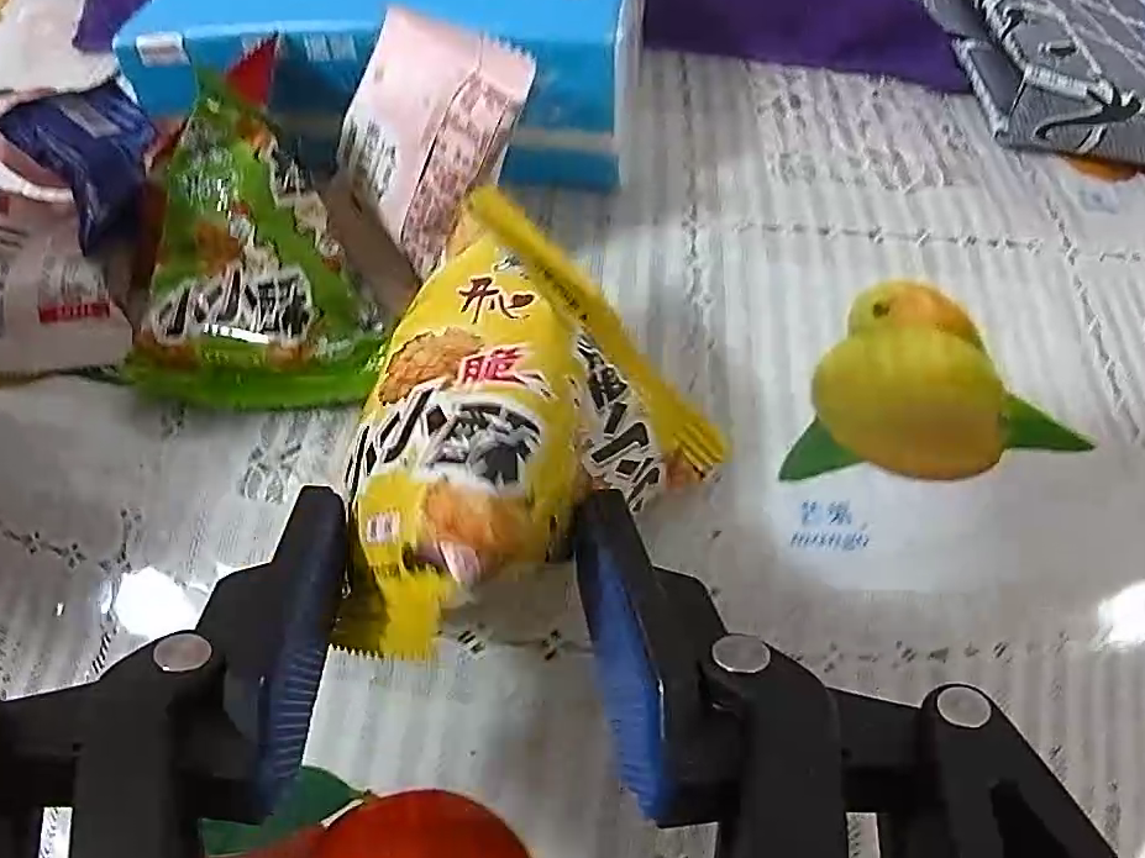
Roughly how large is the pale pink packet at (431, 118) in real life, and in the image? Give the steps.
Actual size ≈ 5.4 cm
Opposite edges: (387, 234), (466, 28)
Size in pixels = √((466 − 387)² + (234 − 28)²) = 221 px
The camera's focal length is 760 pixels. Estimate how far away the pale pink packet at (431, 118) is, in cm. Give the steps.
Depth = focal length × actual size ÷ size in pixels = 760 × 5.4 ÷ 221 = 18.6 cm
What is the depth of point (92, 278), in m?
0.196
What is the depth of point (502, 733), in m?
0.126
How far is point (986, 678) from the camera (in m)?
0.113
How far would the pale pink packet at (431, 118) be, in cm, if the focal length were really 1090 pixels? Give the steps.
Depth = focal length × actual size ÷ size in pixels = 1090 × 5.4 ÷ 221 = 26.6 cm
